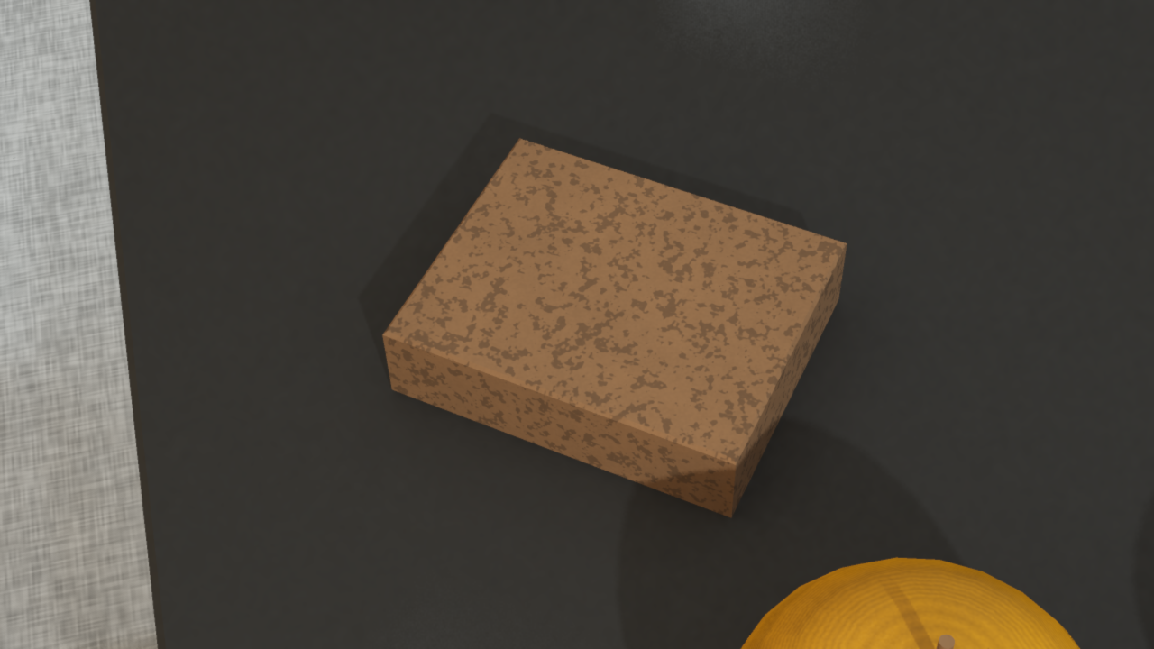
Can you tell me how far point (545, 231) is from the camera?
1.314 ft

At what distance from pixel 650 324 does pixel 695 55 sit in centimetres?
11.6

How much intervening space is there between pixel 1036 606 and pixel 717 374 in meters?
0.097

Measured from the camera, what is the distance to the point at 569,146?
0.449 metres

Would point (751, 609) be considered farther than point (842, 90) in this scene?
No

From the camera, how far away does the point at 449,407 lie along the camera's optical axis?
39.3 centimetres

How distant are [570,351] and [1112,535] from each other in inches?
4.88

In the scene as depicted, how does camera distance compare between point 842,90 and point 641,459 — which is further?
point 842,90

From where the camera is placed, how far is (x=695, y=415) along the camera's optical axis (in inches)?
14.40

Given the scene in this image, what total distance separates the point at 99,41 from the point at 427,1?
9.2cm

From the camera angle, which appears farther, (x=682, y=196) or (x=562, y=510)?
(x=682, y=196)

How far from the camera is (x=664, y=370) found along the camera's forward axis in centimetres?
37.4

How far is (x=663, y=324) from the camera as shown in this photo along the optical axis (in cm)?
38.2

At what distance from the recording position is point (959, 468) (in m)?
0.382

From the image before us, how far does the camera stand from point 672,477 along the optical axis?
0.373 m

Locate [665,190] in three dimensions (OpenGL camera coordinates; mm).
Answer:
(21, 32, -408)

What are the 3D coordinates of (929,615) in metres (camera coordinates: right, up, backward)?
(0.059, -0.048, -0.286)
